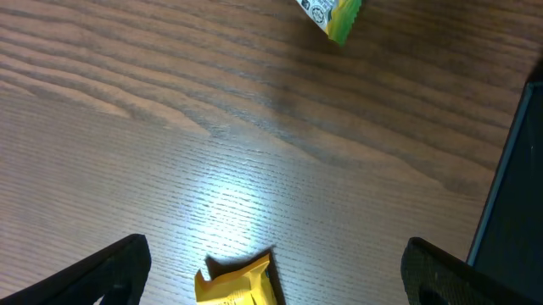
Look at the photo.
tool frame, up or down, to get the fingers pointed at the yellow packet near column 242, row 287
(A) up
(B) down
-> B
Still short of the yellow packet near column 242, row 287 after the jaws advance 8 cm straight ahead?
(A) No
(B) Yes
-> A
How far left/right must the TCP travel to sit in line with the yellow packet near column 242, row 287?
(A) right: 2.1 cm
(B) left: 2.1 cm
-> B
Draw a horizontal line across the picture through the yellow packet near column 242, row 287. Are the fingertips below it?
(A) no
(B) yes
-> A
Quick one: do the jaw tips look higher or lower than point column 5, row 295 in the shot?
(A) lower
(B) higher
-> B
